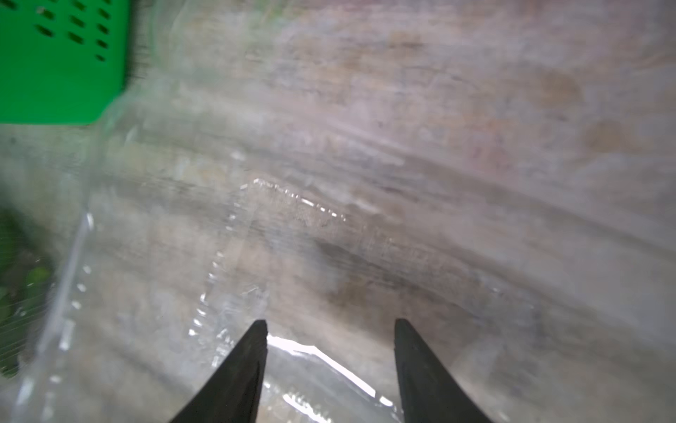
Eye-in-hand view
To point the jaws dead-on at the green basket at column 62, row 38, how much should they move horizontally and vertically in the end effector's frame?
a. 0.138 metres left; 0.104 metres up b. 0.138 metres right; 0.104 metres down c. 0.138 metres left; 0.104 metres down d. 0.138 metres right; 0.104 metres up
a
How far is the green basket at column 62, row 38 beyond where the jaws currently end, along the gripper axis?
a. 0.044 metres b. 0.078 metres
b
